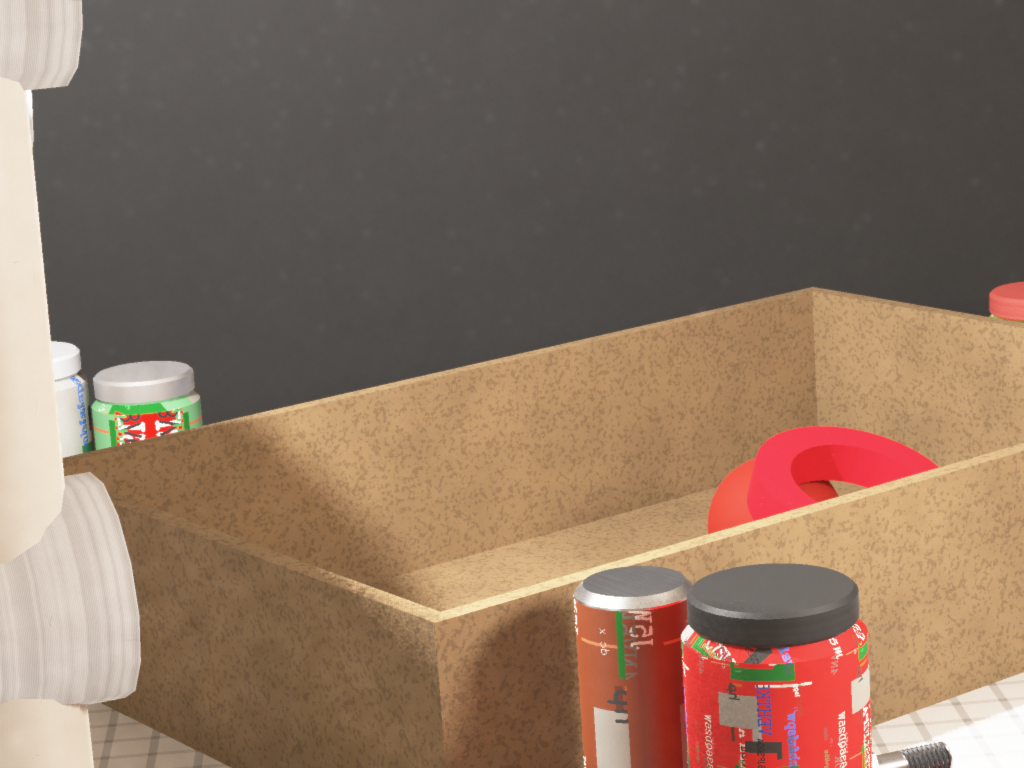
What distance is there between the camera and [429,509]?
1.679 metres

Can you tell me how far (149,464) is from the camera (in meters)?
1.555

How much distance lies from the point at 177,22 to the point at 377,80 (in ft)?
0.495

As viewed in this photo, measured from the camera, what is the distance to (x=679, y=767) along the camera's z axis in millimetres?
1192

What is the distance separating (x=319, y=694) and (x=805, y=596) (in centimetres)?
27.6

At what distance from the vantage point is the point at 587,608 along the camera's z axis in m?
1.181

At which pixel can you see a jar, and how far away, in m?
(776,670), 1.111 m

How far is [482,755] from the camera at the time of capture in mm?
1229

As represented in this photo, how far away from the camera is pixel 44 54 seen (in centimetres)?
102.9

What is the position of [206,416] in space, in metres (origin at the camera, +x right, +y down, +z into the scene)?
(-0.229, 0.024, 2.056)

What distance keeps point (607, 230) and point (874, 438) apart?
1.708 ft

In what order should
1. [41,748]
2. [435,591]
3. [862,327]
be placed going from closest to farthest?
1. [41,748]
2. [435,591]
3. [862,327]

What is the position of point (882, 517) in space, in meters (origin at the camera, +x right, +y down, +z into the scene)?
(0.184, 0.066, 1.361)

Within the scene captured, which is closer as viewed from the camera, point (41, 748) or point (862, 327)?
point (41, 748)

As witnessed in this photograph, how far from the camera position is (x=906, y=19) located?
202.3 cm

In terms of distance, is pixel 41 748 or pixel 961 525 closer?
pixel 41 748

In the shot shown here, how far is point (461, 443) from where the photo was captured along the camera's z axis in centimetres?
168.6

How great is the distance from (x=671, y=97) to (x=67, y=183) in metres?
0.449
